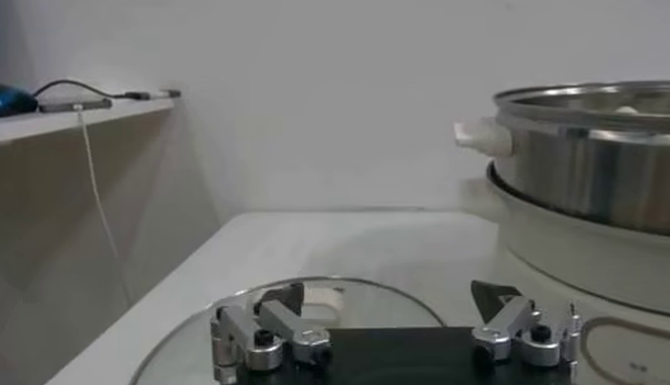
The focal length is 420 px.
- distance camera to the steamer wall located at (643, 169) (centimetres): 23.4
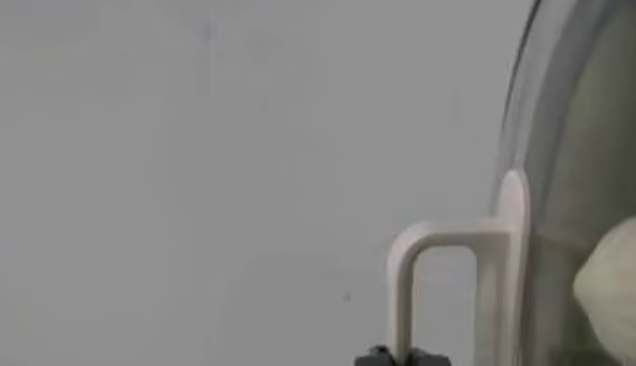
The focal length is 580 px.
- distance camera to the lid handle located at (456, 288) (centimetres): 51.1
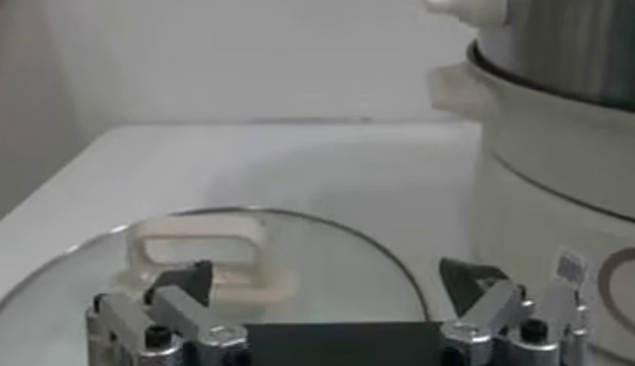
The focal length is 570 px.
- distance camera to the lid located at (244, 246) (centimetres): 35.8
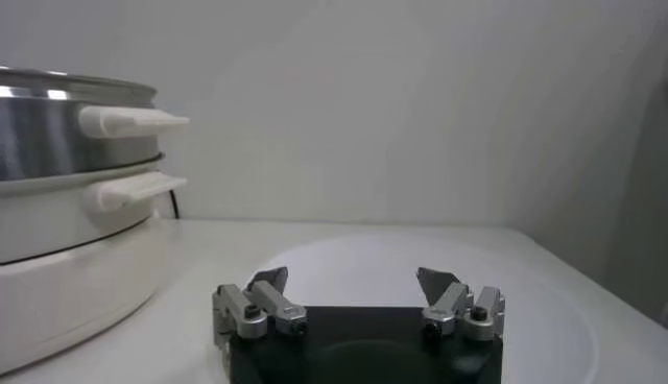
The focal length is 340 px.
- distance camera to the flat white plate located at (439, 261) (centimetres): 45.1
